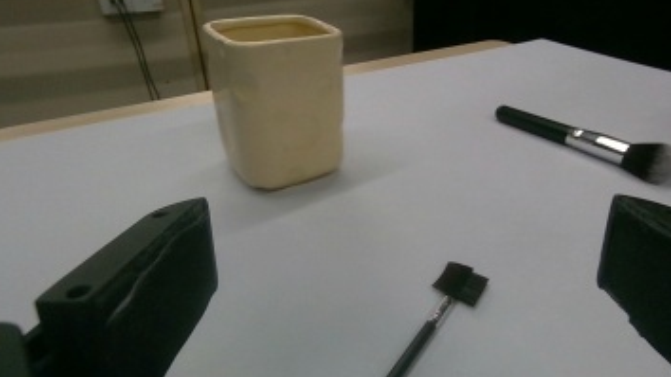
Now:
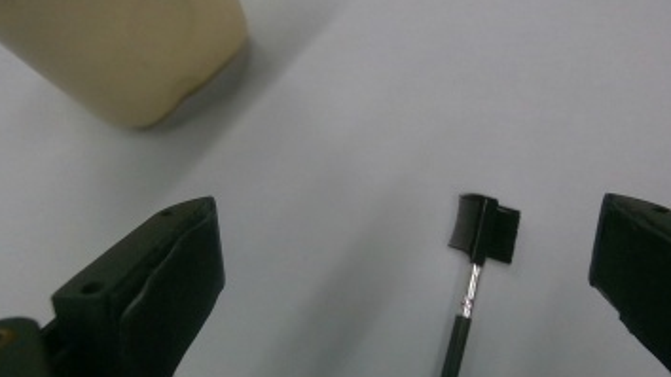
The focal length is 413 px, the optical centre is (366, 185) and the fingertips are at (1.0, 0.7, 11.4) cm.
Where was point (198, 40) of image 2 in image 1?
[314, 150]
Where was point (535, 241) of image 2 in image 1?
[497, 299]
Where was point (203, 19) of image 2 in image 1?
[322, 140]
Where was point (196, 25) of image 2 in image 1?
[317, 141]
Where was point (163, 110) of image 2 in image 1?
[276, 183]
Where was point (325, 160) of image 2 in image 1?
[364, 229]
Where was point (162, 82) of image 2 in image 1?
[285, 163]
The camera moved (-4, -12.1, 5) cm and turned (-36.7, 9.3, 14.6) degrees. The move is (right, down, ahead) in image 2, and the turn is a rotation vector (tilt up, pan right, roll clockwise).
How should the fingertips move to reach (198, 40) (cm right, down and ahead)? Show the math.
Same point in image 1: (314, 150)
Lens distortion: small
Corrected for the turn = (314, 150) rotated by (36.7, -9.3, -14.6) degrees = (160, -153)
Parallax in y = -153 − 40 = -193 px
Pixels from centre = -153 − 185 = -338 px
Depth = (focal length × move down − pixels from centre × move ahead) / parallax = (413 × (-12.1) − (-338) × 5) / (-193) = (-4997.3 − (-1690)) / (-193) = -3307.3 / (-193) = 17.1 cm
Right of the camera = (x − centre x) × depth / focal length = (198 − 366) × 17.1 / 413 = -7.0 cm
Down from the camera = (y − centre y) × depth / focal length = (40 − 185) × 17.1 / 413 = -6.0 cm
From the fingertips = (right, down, depth) − fingertips = (-7.0, -6.0, 17.1) − (1.0, 0.7, 11.4) = (-8.0, -6.7, 5.7) cm
Between the fingers? no
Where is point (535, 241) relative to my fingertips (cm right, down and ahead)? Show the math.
Same point in image 1: (497, 299)
Lens distortion: small
Corrected for the turn = (497, 299) rotated by (36.7, -9.3, -14.6) degrees = (419, -3)
Parallax in y = -3 − 241 = -244 px
Pixels from centre = -3 − 185 = -188 px
Depth = (focal length × move down − pixels from centre × move ahead) / parallax = (413 × (-12.1) − (-188) × 5) / (-244) = (-4997.3 − (-940)) / (-244) = -4057.3 / (-244) = 16.6 cm
Right of the camera = (x − centre x) × depth / focal length = (535 − 366) × 16.6 / 413 = 6.8 cm
Down from the camera = (y − centre y) × depth / focal length = (241 − 185) × 16.6 / 413 = 2.3 cm
From the fingertips = (right, down, depth) − fingertips = (6.8, 2.3, 16.6) − (1.0, 0.7, 11.4) = (5.8, 1.6, 5.2) cm
Between the fingers? no
